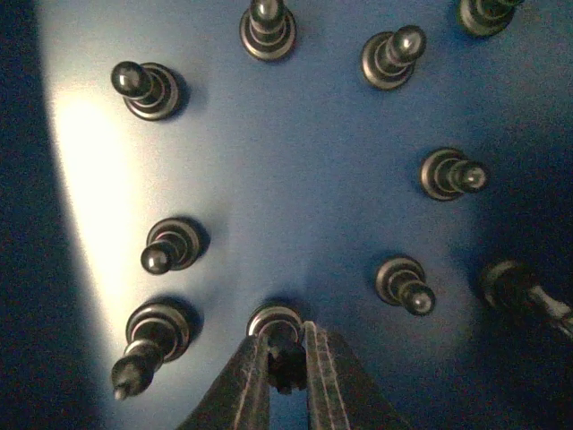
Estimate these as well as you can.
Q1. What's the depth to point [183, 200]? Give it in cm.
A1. In camera coordinates, point [183, 200] has a depth of 11.5 cm.

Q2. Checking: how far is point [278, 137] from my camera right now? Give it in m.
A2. The distance from the camera to point [278, 137] is 0.113 m.

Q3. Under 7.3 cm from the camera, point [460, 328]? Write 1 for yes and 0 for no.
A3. 0

